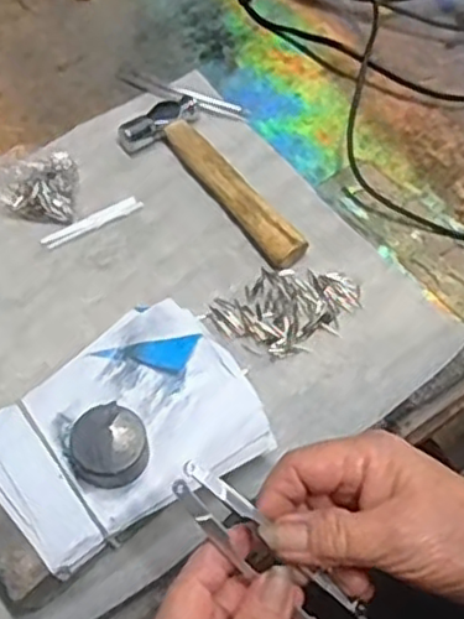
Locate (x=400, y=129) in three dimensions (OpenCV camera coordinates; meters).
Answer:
(0.118, -0.127, 0.578)

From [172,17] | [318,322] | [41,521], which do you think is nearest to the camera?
[41,521]

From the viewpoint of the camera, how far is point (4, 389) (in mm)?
462

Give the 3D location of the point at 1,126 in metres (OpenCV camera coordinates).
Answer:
(-0.165, -0.130, 0.558)

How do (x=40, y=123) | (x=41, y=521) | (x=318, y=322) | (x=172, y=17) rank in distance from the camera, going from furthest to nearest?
(x=172, y=17), (x=40, y=123), (x=318, y=322), (x=41, y=521)

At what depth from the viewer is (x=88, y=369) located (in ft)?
1.388

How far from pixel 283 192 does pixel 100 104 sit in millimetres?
153

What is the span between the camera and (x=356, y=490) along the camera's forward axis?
12.81 inches

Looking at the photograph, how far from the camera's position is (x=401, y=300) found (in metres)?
0.504

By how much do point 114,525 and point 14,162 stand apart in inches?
10.33

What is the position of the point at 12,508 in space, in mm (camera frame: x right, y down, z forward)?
(-110, 100, 383)

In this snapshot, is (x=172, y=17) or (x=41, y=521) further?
(x=172, y=17)

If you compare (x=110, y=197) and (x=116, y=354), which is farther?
(x=110, y=197)

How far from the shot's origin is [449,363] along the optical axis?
0.470 metres

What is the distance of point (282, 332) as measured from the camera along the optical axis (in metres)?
0.489

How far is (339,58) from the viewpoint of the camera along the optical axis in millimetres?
601

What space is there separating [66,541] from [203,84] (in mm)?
359

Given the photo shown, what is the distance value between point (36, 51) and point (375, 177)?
0.276m

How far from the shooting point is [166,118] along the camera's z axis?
0.554 meters

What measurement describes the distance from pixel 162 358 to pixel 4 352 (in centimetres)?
11.5

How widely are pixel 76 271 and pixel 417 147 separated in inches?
10.02

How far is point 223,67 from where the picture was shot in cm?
60.3

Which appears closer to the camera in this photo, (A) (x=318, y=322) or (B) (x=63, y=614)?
(B) (x=63, y=614)
